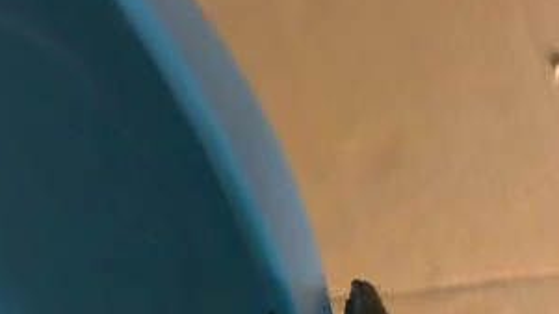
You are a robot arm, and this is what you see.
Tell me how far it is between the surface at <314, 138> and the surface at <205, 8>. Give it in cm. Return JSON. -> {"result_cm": 10}
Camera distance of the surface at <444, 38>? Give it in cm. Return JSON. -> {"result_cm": 31}
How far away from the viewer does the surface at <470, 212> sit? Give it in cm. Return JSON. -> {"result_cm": 34}
